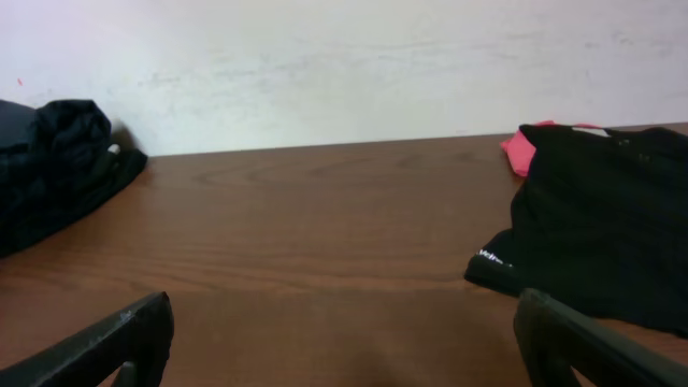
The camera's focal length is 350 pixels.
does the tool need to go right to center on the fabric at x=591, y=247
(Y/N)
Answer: Y
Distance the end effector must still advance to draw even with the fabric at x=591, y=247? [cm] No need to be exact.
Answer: 20 cm
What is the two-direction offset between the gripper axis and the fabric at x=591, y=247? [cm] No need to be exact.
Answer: right: 23 cm and down: 11 cm
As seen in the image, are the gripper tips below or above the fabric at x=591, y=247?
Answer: below
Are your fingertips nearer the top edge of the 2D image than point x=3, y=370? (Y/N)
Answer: Y
